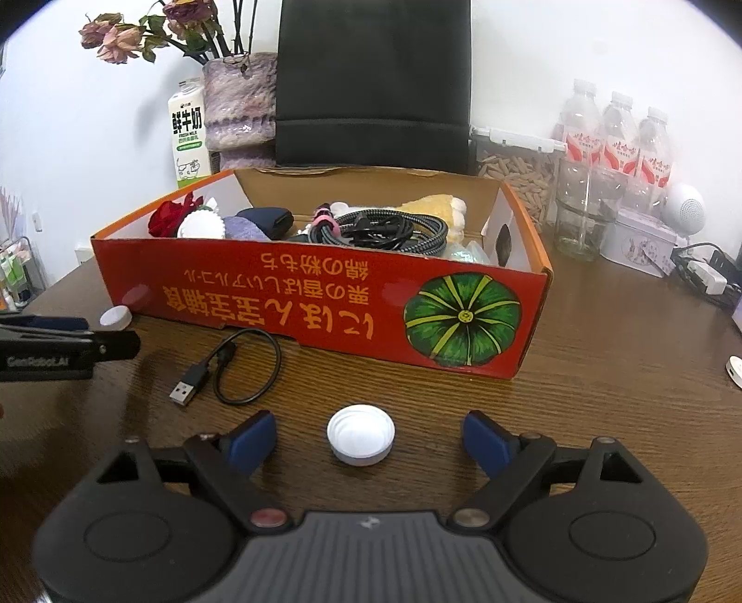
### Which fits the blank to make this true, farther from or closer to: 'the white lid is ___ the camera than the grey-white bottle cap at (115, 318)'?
closer to

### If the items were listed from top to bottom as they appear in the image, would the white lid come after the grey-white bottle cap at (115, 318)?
yes

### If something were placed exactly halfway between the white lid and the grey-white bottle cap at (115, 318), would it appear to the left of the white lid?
yes

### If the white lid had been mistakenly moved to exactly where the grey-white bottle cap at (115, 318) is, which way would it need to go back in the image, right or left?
right

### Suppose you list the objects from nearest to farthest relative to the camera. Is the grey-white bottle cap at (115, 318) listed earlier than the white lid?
no

